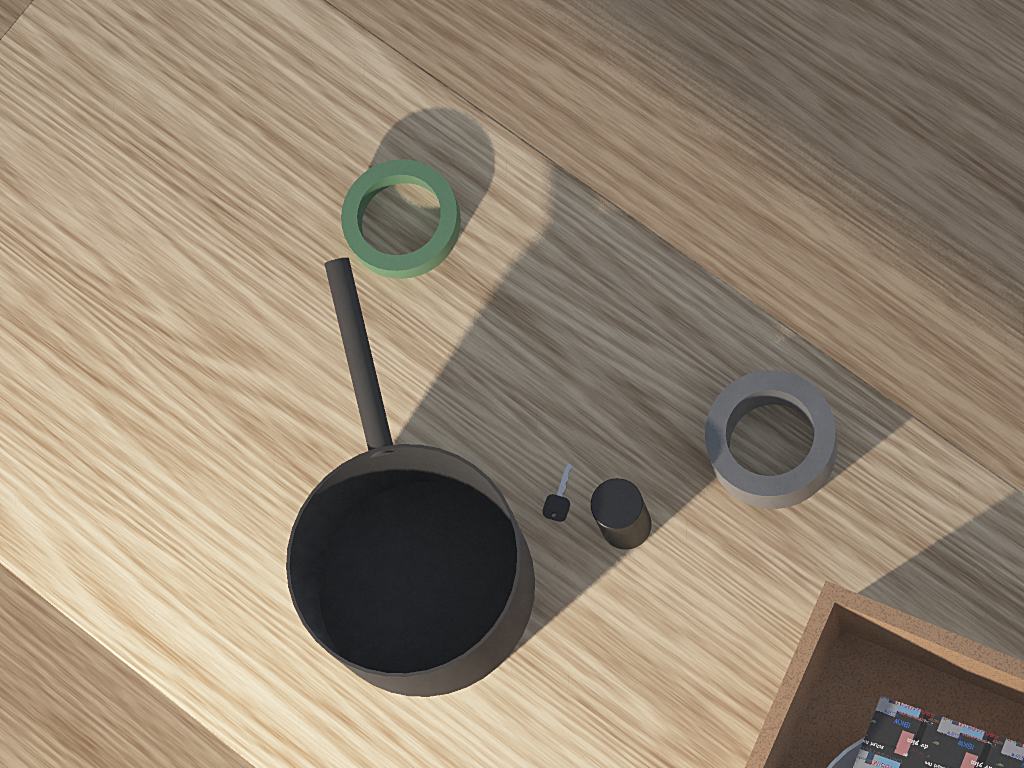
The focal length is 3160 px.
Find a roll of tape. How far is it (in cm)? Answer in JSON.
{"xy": [377, 184], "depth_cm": 285.2}
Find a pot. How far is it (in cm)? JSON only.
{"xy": [406, 550], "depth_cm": 277.2}
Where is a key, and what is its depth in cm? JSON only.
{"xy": [558, 500], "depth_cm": 276.6}
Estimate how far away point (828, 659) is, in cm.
269.6
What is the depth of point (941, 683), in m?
2.678
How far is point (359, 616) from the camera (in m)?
2.762
